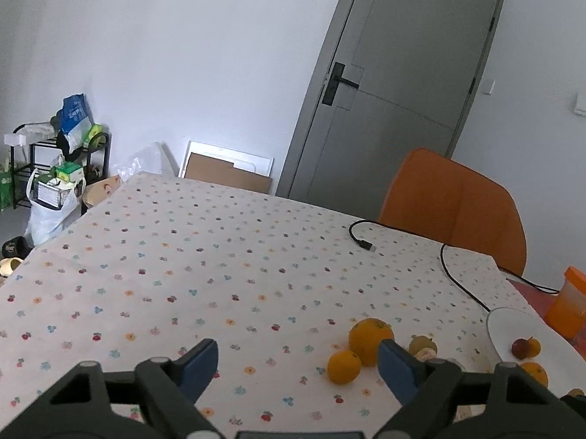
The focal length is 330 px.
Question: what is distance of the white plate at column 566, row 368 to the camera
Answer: 30.9 cm

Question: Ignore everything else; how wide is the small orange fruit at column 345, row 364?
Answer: 2.7 cm

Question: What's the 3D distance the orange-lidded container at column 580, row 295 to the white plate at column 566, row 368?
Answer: 19.3 cm

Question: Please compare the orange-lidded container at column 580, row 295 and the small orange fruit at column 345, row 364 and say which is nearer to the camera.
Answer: The small orange fruit

